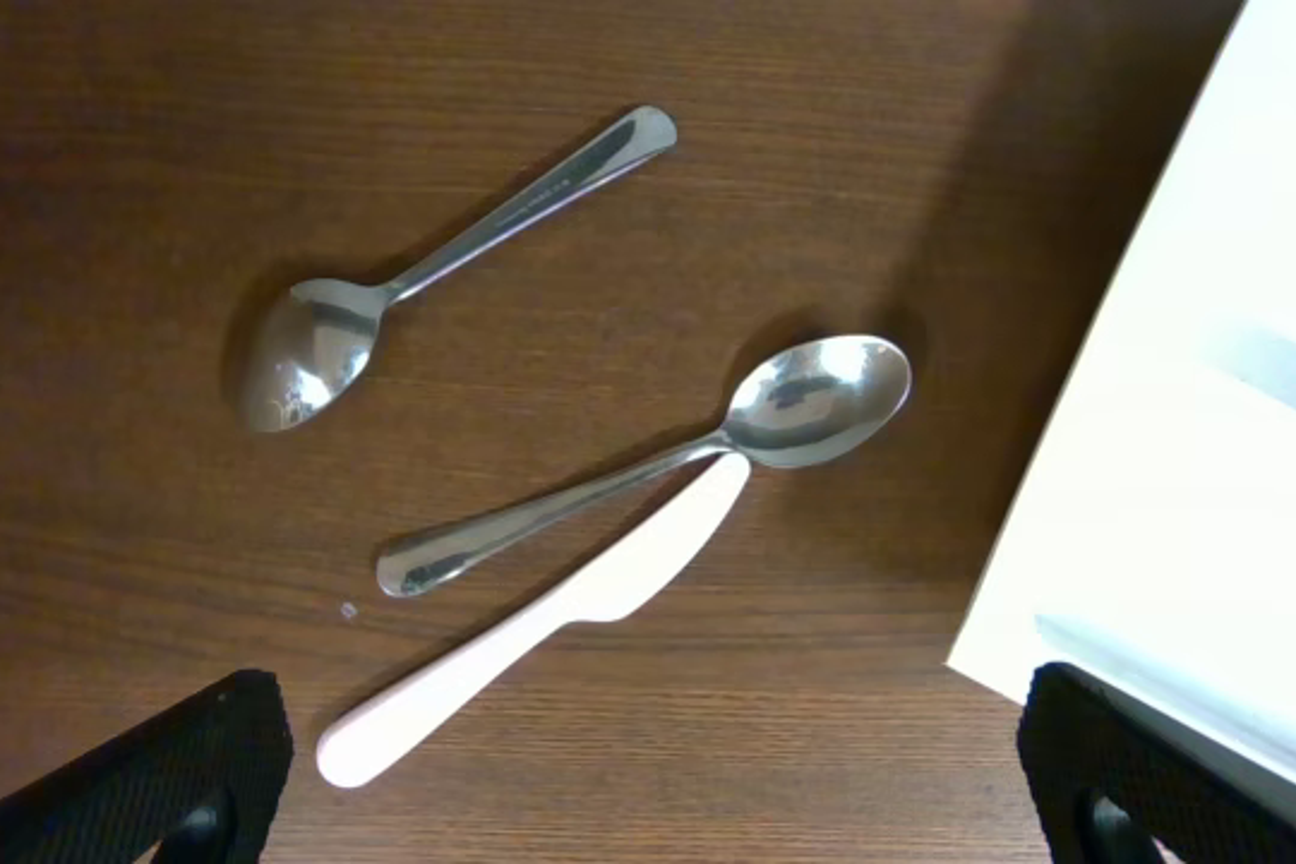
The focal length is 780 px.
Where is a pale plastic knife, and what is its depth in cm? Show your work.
Position in the image: (378, 733)
Edges: (325, 775), (741, 490)
Size in the image = √((741 - 325)² + (775 - 490)²) = 504 px
Real size ≈ 17.2 cm
Depth = focal length · real size / size in the image = 780 · 17.2 / 504 = 26.6 cm
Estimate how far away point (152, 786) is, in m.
0.071
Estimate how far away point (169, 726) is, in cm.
7.6
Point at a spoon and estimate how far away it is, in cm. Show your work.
Position in the image: (826, 392)
Edges: (378, 566), (909, 367)
Size in the image = √((909 - 378)² + (566 - 367)²) = 567 px
Real size ≈ 20.0 cm
Depth = focal length · real size / size in the image = 780 · 20.0 / 567 = 27.5 cm
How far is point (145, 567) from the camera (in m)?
0.268
